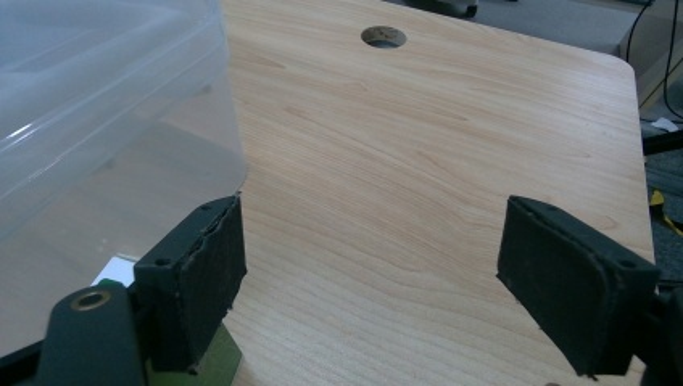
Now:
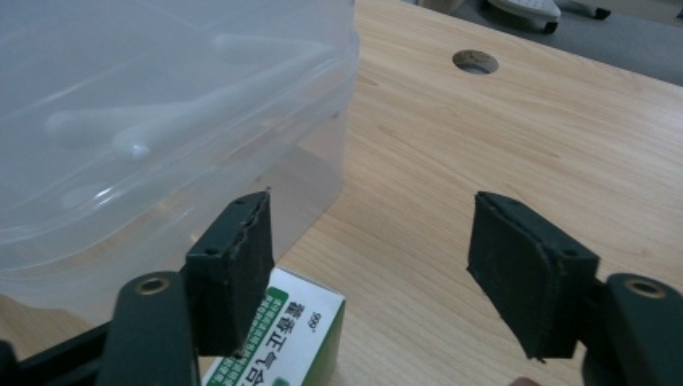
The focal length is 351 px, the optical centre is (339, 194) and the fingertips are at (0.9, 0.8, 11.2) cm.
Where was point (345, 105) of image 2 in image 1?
[216, 77]
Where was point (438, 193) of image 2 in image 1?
[349, 168]
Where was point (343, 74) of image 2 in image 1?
[209, 44]
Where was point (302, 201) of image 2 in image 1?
[182, 186]
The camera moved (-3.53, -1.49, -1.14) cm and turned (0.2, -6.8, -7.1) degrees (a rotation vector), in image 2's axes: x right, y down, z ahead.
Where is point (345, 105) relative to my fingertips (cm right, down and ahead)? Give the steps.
Same point in image 1: (216, 77)
Lens distortion: small
With the camera's turn undone = (216, 77) rotated by (-0.2, 6.8, 7.1) degrees = (276, 71)
Shift in x = 276 - 345 = -69 px
Pixels from centre = 276 - 339 = -63 px
Depth = (focal length × move right - pixels from centre × move ahead) / shift = (351 × (-3.53) - (-63) × (-1.14)) / (-69) = (-1239.03 - 71.82) / (-69) = -1310.85 / (-69) = 19.0 cm
Right of the camera = (x - centre x) × depth / focal length = (345 - 339) × 19.0 / 351 = 0.3 cm
Down from the camera = (y - centre y) × depth / focal length = (105 - 194) × 19.0 / 351 = -4.8 cm
Offset = (right, down, depth) - fingertips = (0.3, -4.8, 19.0) - (0.9, 0.8, 11.2) = (-0.6, -5.6, 7.8) cm
Between the fingers? no
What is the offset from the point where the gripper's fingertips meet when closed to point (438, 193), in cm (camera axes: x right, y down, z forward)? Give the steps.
Same point in image 1: (349, 168)
Lens distortion: small
With the camera's turn undone = (349, 168) rotated by (-0.2, 6.8, 7.1) degrees = (394, 173)
Shift in x = 394 - 438 = -44 px
Pixels from centre = 394 - 339 = 55 px
Depth = (focal length × move right - pixels from centre × move ahead) / shift = (351 × (-3.53) - 55 × (-1.14)) / (-44) = (-1239.03 - (-62.7)) / (-44) = -1176.33 / (-44) = 26.7 cm
Right of the camera = (x - centre x) × depth / focal length = (438 - 339) × 26.7 / 351 = 7.5 cm
Down from the camera = (y - centre y) × depth / focal length = (193 - 194) × 26.7 / 351 = -0.1 cm
Offset = (right, down, depth) - fingertips = (7.5, -0.1, 26.7) - (0.9, 0.8, 11.2) = (6.6, -0.9, 15.5) cm
Between the fingers? no
